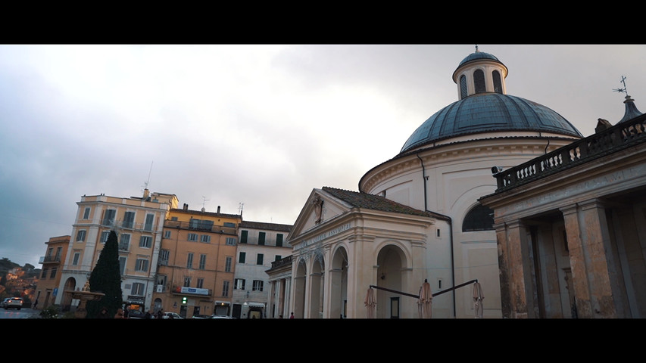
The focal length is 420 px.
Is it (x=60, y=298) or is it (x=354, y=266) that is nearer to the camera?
(x=354, y=266)

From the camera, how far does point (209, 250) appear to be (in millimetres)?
44688

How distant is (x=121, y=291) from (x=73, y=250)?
11.4m

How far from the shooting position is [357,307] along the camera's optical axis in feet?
60.3

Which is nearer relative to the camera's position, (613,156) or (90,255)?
(613,156)

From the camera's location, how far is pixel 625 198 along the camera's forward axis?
36.3 feet

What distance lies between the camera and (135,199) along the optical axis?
4328cm

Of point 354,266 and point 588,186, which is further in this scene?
point 354,266

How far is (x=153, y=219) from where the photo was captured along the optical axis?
141 feet

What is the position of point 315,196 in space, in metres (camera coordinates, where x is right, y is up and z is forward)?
(-0.42, -0.82, 23.50)

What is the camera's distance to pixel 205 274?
43656mm

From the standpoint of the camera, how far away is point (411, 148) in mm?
25359

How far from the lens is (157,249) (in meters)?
42.1

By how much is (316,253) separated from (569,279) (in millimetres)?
12879

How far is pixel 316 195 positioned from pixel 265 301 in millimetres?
25397

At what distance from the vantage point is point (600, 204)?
10.9 metres

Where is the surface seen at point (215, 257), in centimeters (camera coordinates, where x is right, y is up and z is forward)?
(-1137, -805, 4462)

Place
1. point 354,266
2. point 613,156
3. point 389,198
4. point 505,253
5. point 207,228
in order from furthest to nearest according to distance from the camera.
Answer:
point 207,228 → point 389,198 → point 354,266 → point 505,253 → point 613,156

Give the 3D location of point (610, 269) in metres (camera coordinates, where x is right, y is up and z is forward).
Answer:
(7.06, -2.16, 10.34)

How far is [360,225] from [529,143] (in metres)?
9.85

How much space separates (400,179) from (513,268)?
12219 millimetres

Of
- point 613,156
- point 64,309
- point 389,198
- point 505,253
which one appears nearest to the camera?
point 613,156

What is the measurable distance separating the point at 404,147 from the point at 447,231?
8.82 m
